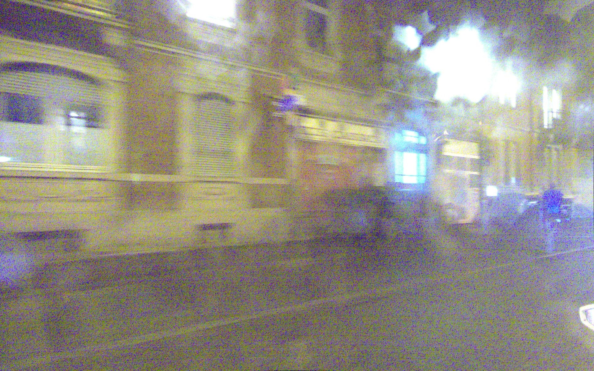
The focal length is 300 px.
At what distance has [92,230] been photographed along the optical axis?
613cm

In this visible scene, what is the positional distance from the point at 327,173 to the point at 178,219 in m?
4.43

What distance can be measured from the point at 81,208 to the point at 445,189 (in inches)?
477

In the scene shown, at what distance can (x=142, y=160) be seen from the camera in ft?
21.9

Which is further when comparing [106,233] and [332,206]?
[332,206]

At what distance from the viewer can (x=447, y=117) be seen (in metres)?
12.2

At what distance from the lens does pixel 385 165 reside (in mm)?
10444

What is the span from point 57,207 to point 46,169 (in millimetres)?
774

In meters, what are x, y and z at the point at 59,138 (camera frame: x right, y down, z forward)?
(-4.87, -0.97, 6.19)

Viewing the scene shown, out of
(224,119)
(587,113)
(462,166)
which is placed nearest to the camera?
(224,119)

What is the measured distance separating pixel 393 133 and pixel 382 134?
1.62 ft

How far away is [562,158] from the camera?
17.2 metres

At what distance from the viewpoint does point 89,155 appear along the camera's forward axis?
6448mm

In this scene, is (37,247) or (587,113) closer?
(37,247)

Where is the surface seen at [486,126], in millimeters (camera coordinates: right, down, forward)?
(8393, -2651, 13651)

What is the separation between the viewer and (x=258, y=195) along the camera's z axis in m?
8.08

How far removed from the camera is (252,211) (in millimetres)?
7862

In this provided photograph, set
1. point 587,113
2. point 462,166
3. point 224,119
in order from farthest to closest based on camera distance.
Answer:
1. point 587,113
2. point 462,166
3. point 224,119

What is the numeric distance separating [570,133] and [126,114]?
67.7 feet

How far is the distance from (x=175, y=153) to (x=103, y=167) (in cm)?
145

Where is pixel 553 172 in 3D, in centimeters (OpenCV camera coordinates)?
(1420, -85, 1704)

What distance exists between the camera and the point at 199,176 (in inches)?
286

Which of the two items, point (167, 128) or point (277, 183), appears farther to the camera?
point (277, 183)
